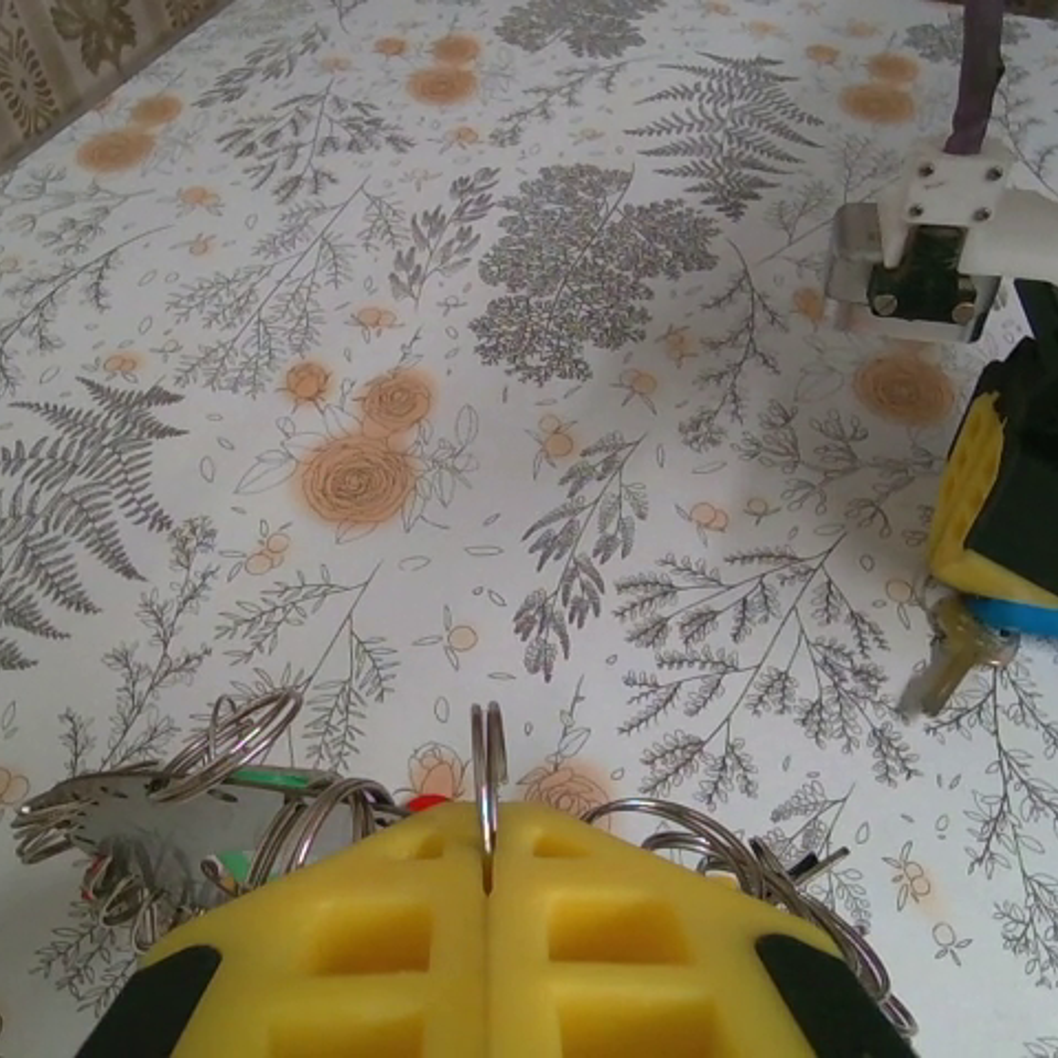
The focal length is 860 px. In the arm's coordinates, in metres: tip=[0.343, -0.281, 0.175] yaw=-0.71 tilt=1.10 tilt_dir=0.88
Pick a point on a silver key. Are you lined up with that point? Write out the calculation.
Silver key: at (964, 644)
Going straight down, the gripper lands at: (510, 1035)
Offset right in the picture ≈ 0.151 m
Offset up in the picture ≈ 0.107 m
Picture right, in the arm's axes = (cos(yaw), sin(yaw)) = (cos(-0.71), sin(-0.71)) = (0.758, -0.652)
Picture up, in the arm's axes = (-sin(yaw), cos(yaw)) = (0.652, 0.758)
Move = offset right * picture right + offset up * picture up = 0.151 * (0.758, -0.652) + 0.107 * (0.652, 0.758) = (0.184, -0.017) m
Goal = tip + move = (0.343, -0.281) + (0.184, -0.017) = (0.527, -0.298) m
Length of the move = sqrt(0.184^2 + (-0.017)^2) = 0.185 m
Lined up (within 0.02 m)? 0.185 >= 0.02, so no
